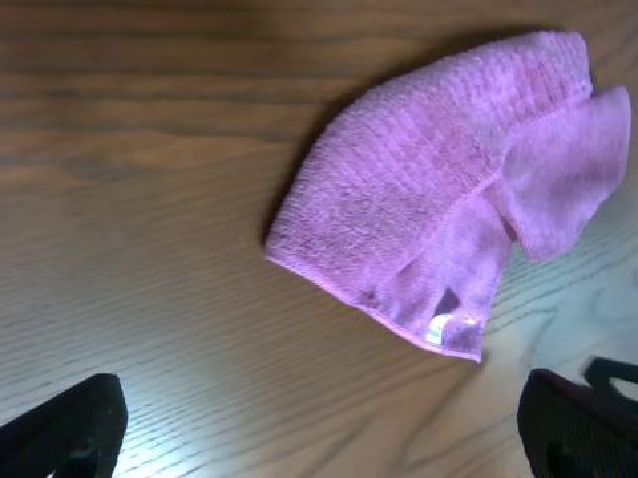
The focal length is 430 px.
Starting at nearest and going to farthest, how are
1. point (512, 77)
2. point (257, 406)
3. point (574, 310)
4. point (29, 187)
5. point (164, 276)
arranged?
point (29, 187), point (164, 276), point (257, 406), point (512, 77), point (574, 310)

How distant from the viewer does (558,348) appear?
371 mm

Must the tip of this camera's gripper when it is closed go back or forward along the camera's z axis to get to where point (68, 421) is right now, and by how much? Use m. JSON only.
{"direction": "back", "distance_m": 0.017}

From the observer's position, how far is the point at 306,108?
0.771 ft

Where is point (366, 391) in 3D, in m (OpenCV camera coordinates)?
(0.030, 0.097, 0.274)

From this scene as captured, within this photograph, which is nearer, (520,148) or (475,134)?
(475,134)

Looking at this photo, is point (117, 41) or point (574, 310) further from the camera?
point (574, 310)

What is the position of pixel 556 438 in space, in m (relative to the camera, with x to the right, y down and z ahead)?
(0.042, 0.035, 0.076)

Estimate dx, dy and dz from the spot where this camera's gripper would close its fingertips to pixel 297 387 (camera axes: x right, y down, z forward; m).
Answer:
(-0.011, 0.052, 0.154)

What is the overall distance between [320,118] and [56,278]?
153 millimetres

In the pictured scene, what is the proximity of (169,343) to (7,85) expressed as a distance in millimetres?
131

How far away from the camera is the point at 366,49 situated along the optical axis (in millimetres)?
249

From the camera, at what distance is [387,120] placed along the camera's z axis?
0.775ft

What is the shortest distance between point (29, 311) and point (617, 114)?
0.382 m

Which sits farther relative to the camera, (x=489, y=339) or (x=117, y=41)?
(x=489, y=339)

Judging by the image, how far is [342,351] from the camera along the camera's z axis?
0.860 feet

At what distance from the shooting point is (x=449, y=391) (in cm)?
31.1

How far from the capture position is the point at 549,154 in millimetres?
304

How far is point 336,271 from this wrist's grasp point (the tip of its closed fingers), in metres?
0.132

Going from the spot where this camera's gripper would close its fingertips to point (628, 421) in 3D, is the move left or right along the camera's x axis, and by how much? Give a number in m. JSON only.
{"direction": "right", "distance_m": 0.052}

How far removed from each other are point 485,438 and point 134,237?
0.984 feet

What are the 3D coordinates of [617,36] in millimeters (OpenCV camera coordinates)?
(253, -172, 366)

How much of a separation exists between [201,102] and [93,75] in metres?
0.047

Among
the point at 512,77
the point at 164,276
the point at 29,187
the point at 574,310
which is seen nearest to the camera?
the point at 29,187

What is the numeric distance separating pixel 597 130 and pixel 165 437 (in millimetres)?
339

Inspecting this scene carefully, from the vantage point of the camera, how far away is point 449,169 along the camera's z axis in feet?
0.827

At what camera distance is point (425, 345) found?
0.278 meters
